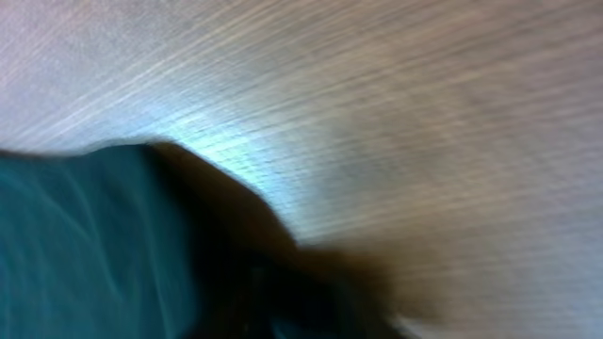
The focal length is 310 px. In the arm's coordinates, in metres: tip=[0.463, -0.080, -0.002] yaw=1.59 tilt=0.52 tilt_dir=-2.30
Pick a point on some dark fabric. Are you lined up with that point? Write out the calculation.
Dark fabric: at (124, 267)
Where the gripper would land: (309, 269)
Offset right in the image ≈ -0.087 m
Offset up in the image ≈ -0.014 m
Image right, in the arm's axes = (cos(yaw), sin(yaw)) = (cos(1.59), sin(1.59)) = (-0.019, 1.000)
Image up, in the arm's axes = (-sin(yaw), cos(yaw)) = (-1.000, -0.019)
Move = offset right * image right + offset up * image up = -0.087 * (-0.019, 1.000) + (-0.014) * (-1.000, -0.019) = (0.016, -0.087) m
Target = tip + move = (0.463, -0.080) + (0.016, -0.087) = (0.479, -0.167) m
Length of the move = sqrt(0.016^2 + (-0.087)^2) = 0.088 m
Lined up (within 0.02 m)? 0.088 >= 0.02, so no
